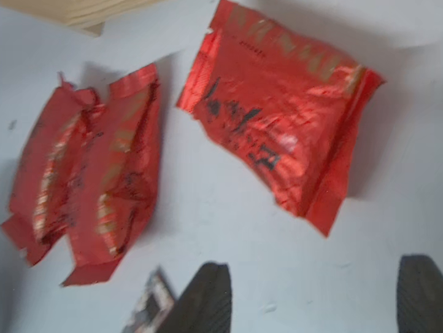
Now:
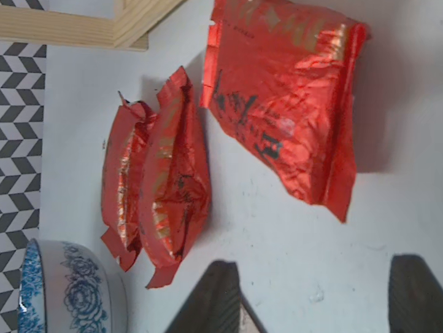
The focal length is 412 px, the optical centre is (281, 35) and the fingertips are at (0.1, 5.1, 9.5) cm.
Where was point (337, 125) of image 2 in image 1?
[334, 150]
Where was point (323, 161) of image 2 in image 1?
[315, 180]
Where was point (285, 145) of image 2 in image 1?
[283, 160]
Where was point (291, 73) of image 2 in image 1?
[302, 96]
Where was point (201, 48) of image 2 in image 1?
[178, 50]
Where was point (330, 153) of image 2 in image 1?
[321, 173]
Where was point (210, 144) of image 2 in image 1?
[166, 146]
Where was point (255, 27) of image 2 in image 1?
[267, 48]
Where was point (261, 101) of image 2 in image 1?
[264, 115]
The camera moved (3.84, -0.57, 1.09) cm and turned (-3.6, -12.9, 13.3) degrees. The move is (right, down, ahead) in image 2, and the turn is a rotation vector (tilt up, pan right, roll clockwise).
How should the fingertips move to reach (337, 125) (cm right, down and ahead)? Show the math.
Same point in image 1: (334, 150)
Lens distortion: small
Corrected for the turn = (334, 150) rotated by (3.6, 12.9, -13.3) degrees = (454, 102)
Disparity in x = 454 - 337 = 117 px
Pixels from centre = 454 - 281 = 173 px
Depth = (focal length × move right - pixels from centre × move ahead) / disparity = (412 × 3.84 - 173 × 1.09) / 117 = (1582.08 - 188.57) / 117 = 1393.51 / 117 = 11.9 cm
Right of the camera ≈ 1.6 cm
Down from the camera ≈ 2.4 cm
Offset = (right, down, depth) - fingertips = (1.6, 2.4, 11.9) - (0.1, 5.1, 9.5) = (1.5, -2.7, 2.4) cm
Between the fingers? no
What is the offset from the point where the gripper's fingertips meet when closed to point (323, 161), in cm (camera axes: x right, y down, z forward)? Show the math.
Same point in image 1: (315, 180)
Lens distortion: small
Corrected for the turn = (315, 180) rotated by (3.6, 12.9, -13.3) degrees = (441, 136)
Disparity in x = 441 - 323 = 118 px
Pixels from centre = 441 - 281 = 160 px
Depth = (focal length × move right - pixels from centre × move ahead) / disparity = (412 × 3.84 - 160 × 1.09) / 118 = (1582.08 - 174.4) / 118 = 1407.68 / 118 = 11.9 cm
Right of the camera ≈ 1.2 cm
Down from the camera ≈ 3.4 cm
Offset = (right, down, depth) - fingertips = (1.2, 3.4, 11.9) - (0.1, 5.1, 9.5) = (1.1, -1.7, 2.4) cm
Between the fingers? no
